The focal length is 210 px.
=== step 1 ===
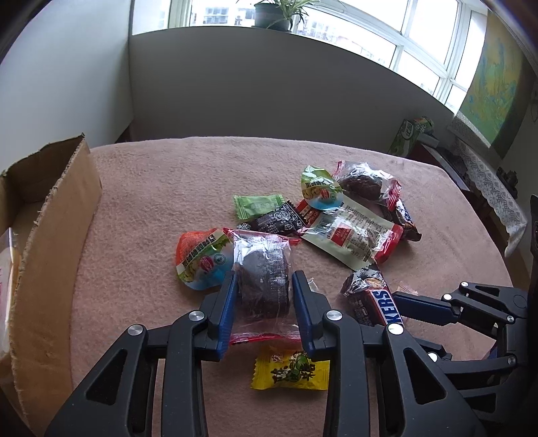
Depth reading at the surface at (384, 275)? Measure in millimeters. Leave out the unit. 157
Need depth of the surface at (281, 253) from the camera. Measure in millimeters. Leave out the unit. 119
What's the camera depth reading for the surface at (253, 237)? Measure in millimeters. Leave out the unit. 126
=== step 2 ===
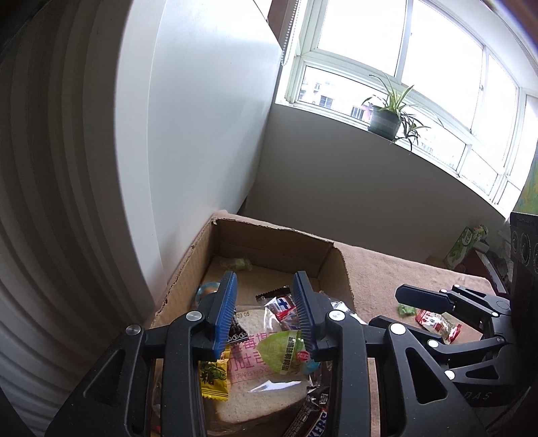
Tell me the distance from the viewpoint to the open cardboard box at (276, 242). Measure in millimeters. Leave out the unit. 267
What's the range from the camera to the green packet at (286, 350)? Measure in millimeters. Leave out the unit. 138
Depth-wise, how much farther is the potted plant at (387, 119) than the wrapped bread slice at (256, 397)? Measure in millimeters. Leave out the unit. 527
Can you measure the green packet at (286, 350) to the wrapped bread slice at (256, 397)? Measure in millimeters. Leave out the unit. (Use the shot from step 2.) 47
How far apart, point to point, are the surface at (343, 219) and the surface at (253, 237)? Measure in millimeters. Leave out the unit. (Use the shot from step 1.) 93
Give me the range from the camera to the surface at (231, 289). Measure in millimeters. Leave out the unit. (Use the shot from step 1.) 101
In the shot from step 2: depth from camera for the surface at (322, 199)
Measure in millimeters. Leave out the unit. 805
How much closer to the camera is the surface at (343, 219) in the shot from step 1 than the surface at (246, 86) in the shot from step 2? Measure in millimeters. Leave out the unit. 160
